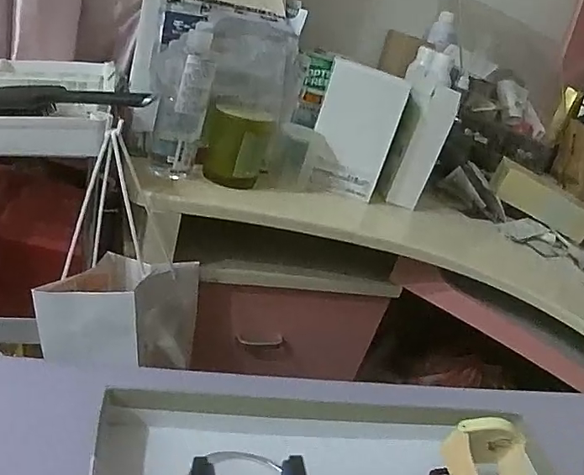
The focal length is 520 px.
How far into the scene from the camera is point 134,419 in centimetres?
26.7

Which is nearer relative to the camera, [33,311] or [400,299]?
[33,311]

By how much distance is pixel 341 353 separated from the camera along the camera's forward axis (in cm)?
79.2

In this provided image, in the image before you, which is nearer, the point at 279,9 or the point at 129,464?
the point at 129,464

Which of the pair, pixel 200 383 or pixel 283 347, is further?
pixel 283 347

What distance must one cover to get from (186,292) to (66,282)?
145 mm

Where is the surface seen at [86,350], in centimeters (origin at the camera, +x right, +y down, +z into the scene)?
(-22.5, 11.9, 52.5)

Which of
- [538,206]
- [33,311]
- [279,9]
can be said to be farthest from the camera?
[538,206]

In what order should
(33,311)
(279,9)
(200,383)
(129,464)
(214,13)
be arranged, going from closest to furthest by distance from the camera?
(129,464) < (200,383) < (33,311) < (214,13) < (279,9)

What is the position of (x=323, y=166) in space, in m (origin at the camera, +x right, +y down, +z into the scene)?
(0.045, -0.101, 0.721)

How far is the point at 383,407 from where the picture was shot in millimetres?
311

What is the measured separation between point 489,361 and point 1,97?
3.146ft

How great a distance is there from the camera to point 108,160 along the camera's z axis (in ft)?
1.66

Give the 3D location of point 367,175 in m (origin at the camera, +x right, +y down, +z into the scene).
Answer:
(0.107, -0.090, 0.730)

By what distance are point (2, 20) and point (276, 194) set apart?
1.813 ft

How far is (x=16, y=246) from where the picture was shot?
524 mm

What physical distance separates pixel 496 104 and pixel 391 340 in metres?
0.53

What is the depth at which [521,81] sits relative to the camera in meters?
1.05

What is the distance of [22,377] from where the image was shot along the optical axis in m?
0.28

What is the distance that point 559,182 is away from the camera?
3.464ft

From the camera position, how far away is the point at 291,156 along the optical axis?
68.9cm

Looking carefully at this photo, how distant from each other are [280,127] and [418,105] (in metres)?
0.21

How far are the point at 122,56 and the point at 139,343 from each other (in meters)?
0.53
